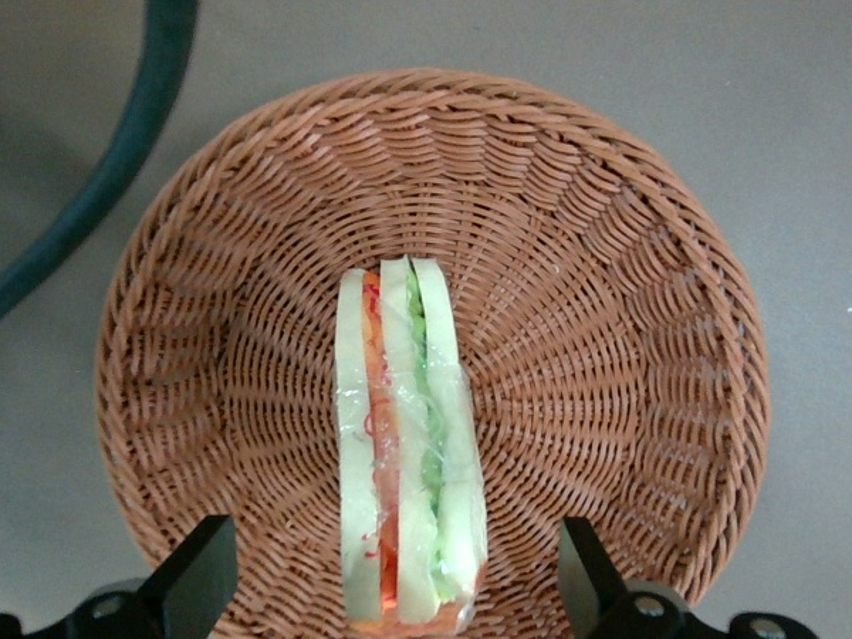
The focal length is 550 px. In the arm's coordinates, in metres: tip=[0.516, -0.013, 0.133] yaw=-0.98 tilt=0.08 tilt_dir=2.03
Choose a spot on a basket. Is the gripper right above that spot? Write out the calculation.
Basket: at (611, 340)
Going straight down, the gripper lands at: (412, 490)
Gap right in the picture ~ 0.086 m
Gap up in the picture ~ 0.039 m
Picture right, in the arm's axes = (cos(yaw), sin(yaw)) = (cos(-0.98), sin(-0.98)) = (0.557, -0.830)
Picture up, in the arm's axes = (-sin(yaw), cos(yaw)) = (0.830, 0.557)
Move = gap right * picture right + gap up * picture up = 0.086 * (0.557, -0.830) + 0.039 * (0.830, 0.557) = (0.080, -0.050) m
Goal = tip + move = (0.516, -0.013) + (0.080, -0.050) = (0.596, -0.063) m
Length of the move = sqrt(0.080**2 + (-0.050)**2) = 0.094 m
Lined up (within 0.02 m)? 0.094 >= 0.02, so no
